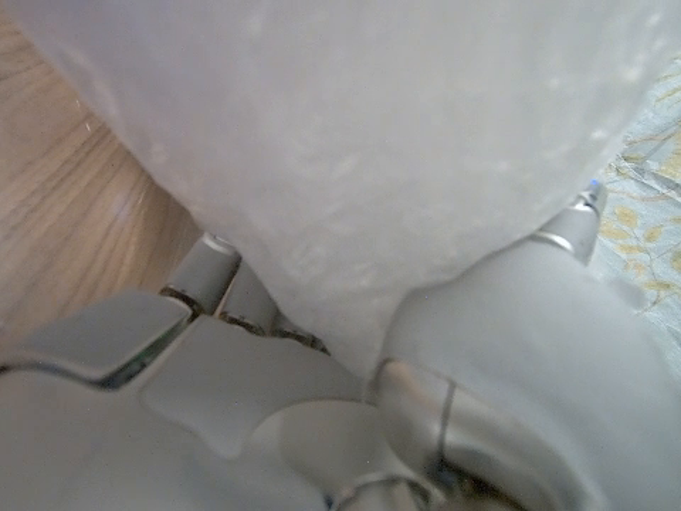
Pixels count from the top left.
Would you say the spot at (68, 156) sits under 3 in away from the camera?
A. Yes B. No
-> B.
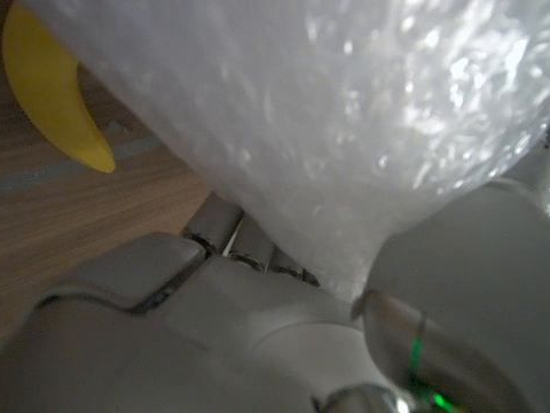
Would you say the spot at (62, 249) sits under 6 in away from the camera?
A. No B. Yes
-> A.
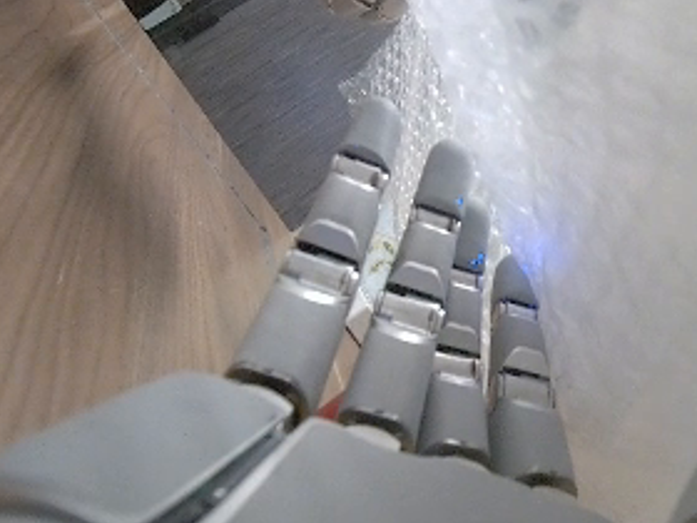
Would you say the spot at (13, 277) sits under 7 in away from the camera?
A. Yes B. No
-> B.
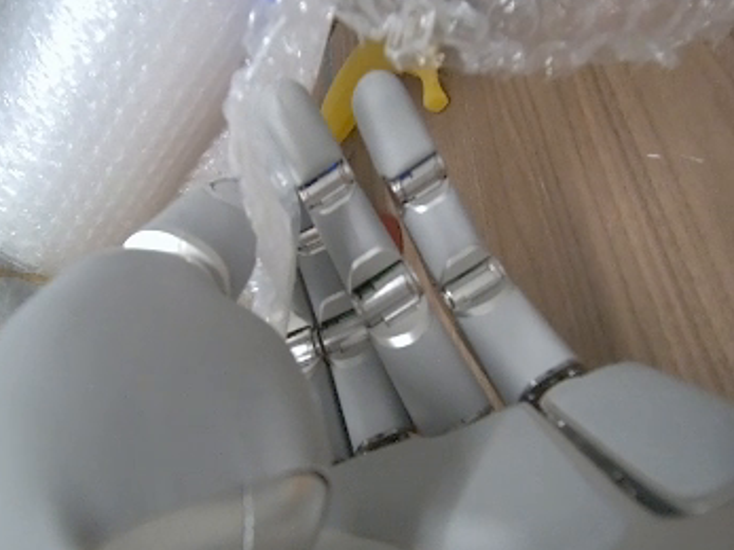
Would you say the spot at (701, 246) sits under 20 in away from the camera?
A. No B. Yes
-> B.
